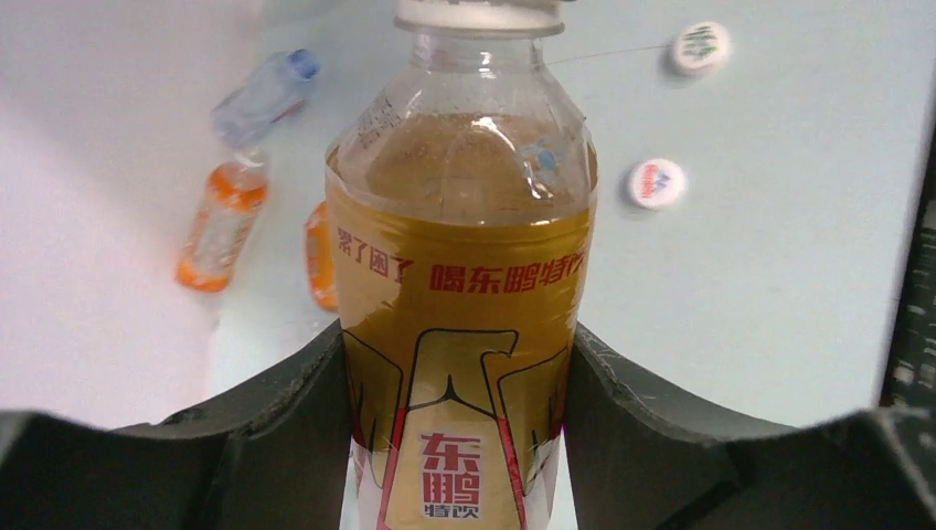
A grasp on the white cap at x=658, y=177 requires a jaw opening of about 3 cm.
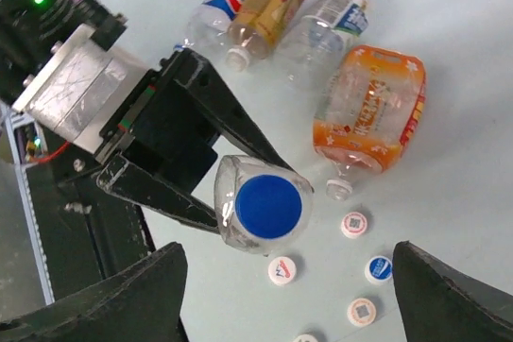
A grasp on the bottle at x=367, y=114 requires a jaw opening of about 11 cm.
